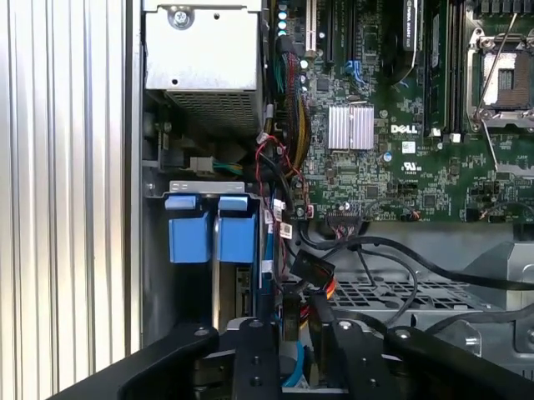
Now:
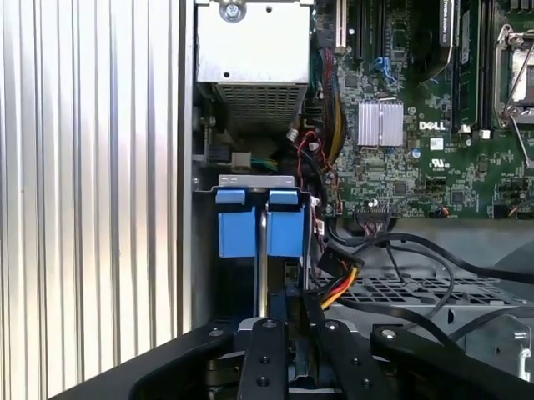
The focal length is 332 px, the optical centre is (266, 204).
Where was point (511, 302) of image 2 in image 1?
[475, 307]
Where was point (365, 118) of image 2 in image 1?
[335, 122]
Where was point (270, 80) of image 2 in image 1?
[218, 87]
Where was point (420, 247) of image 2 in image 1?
[392, 250]
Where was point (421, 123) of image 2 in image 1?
[393, 127]
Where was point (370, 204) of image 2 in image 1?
[341, 208]
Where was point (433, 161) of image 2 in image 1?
[405, 164]
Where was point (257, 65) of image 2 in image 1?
[205, 72]
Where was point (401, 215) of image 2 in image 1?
[373, 218]
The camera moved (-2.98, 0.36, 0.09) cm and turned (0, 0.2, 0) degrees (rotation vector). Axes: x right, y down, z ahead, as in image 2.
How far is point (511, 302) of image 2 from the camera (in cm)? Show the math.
Match in image 1: (475, 307)
Lens distortion: small
With the camera's turn undone = (475, 307) rotated by (0, -0.2, 0) degrees = (473, 307)
Shift in x = 473 − 511 = -38 px
Pixels from centre = 473 − 266 = 207 px
Depth = (focal length × move right − pixels from centre × move ahead) / shift = (332 × (-2.98) − 207 × 0.09) / (-38) = (-989.36 − 18.63) / (-38) = -1007.99 / (-38) = 26.5 cm
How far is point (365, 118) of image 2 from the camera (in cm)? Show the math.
Match in image 1: (335, 122)
Lens distortion: small
With the camera's turn undone = (335, 122) rotated by (0, -0.2, 0) degrees = (334, 122)
Shift in x = 334 − 365 = -31 px
Pixels from centre = 334 − 266 = 68 px
Depth = (focal length × move right − pixels from centre × move ahead) / shift = (332 × (-2.98) − 68 × 0.09) / (-31) = (-989.36 − 6.12) / (-31) = -995.48 / (-31) = 32.1 cm
